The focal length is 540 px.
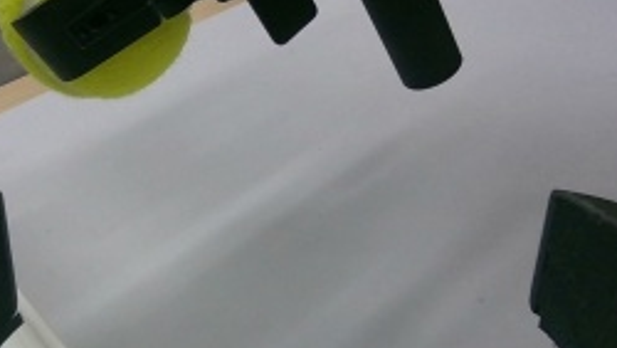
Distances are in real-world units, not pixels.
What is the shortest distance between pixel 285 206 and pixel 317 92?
126mm

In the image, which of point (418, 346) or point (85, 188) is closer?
point (418, 346)

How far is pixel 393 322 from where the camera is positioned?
236 mm

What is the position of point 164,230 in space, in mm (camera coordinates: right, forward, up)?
(-78, 283, -31)

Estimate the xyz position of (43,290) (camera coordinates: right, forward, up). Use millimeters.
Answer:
(-132, 250, -58)

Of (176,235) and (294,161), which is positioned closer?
(176,235)

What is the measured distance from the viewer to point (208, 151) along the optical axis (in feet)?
1.116

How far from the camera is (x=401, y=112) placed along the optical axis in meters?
0.369

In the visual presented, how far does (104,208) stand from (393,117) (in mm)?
193

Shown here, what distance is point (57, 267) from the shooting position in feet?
0.859

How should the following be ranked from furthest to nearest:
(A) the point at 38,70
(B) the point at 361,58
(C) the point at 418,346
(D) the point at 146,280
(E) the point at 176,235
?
1. (B) the point at 361,58
2. (E) the point at 176,235
3. (D) the point at 146,280
4. (C) the point at 418,346
5. (A) the point at 38,70

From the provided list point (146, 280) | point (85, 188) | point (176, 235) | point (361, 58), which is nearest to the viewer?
point (146, 280)

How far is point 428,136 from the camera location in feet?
1.134

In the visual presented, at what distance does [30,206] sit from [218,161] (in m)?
0.117

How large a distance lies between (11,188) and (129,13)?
22.4 cm

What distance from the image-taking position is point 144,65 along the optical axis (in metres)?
0.174

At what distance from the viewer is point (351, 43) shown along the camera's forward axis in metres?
0.459

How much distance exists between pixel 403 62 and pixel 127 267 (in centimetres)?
16.3

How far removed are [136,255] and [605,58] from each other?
0.356 m

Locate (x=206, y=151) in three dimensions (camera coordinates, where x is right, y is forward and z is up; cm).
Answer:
(-6.7, 34.0, 1.4)

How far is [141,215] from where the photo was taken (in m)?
0.293

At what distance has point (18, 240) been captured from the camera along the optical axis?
278 millimetres
